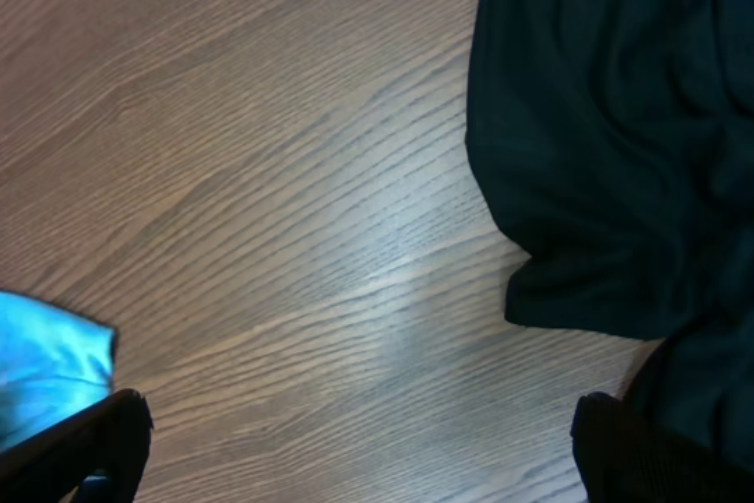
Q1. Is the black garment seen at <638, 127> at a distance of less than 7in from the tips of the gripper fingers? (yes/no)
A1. no

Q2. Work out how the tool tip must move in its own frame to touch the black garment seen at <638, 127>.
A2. 6.5in right, then 1.0in up, then 8.0in forward

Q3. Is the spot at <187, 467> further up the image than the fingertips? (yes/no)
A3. no

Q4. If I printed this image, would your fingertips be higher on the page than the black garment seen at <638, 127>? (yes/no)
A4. no

